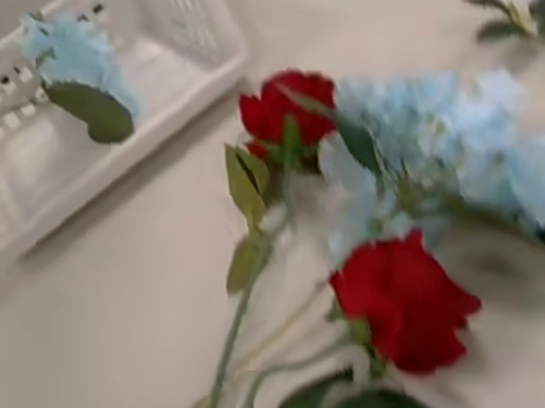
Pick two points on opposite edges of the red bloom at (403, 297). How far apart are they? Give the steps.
Physical size ≈ 7.8 cm
Edges: (359, 248), (457, 358)
Size in the image = √((457 − 359)² + (358 − 248)²) = 147 px
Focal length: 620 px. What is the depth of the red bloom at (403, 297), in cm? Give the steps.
Depth = focal length × physical size / size in the image = 620 × 7.8 / 147 = 32.9 cm
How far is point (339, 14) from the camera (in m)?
0.66
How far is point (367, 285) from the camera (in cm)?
33.8
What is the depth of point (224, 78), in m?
0.62
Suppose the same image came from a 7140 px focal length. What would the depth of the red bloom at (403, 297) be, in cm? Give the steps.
Depth = focal length × physical size / size in the image = 7140 × 7.8 / 147 = 378.9 cm
